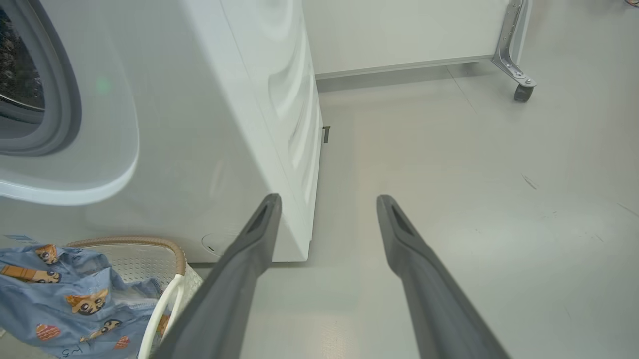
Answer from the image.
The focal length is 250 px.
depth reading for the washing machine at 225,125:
23.2 cm
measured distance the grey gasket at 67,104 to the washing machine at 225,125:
17.5 cm
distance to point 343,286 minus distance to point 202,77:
24.8 cm
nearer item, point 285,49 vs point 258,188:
point 258,188
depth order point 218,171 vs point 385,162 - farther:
point 385,162
